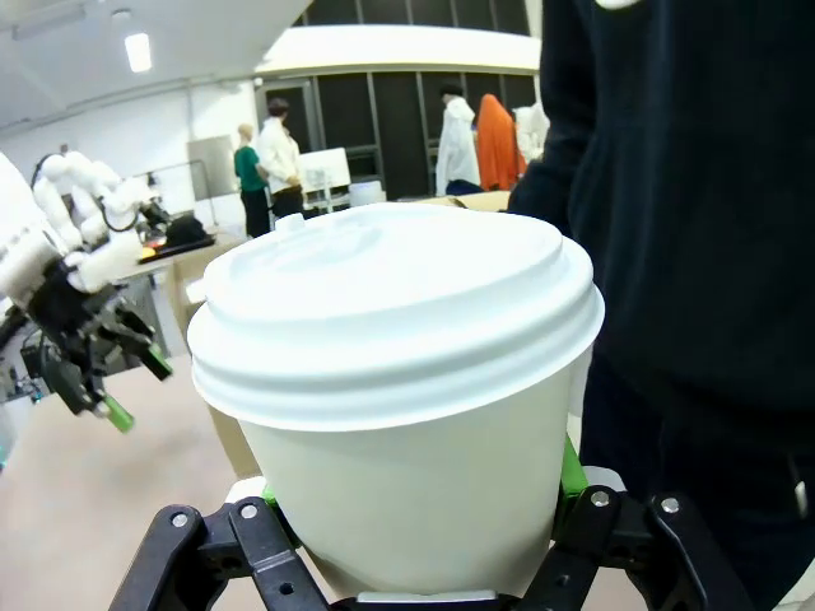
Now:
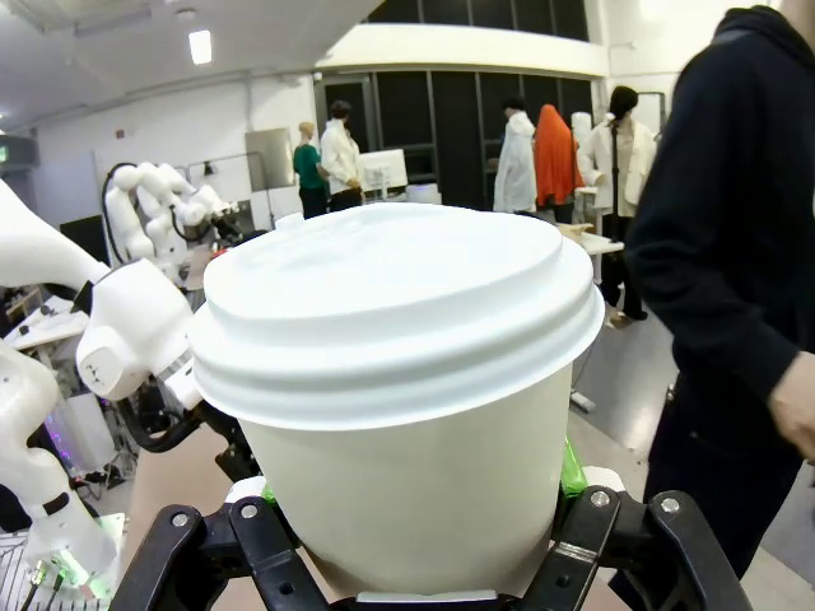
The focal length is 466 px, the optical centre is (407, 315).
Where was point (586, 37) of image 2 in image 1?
[527, 31]
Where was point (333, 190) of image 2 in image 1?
[273, 189]
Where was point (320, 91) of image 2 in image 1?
[261, 96]
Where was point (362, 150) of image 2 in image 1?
[302, 150]
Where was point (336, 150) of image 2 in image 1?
[274, 148]
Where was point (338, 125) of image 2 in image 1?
[275, 123]
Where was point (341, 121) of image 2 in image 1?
[279, 119]
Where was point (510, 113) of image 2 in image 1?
[447, 100]
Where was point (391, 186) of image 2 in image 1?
[334, 186]
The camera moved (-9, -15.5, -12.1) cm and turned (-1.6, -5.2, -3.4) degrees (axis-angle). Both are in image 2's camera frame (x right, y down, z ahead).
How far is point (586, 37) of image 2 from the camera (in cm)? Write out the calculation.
Match in image 1: (527, 31)
Lens distortion: too large to triangulate
Estimated depth ≈ 634.6 cm
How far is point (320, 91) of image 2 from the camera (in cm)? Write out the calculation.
Match in image 1: (261, 96)
Lens distortion: too large to triangulate
Estimated depth ≈ 581.1 cm
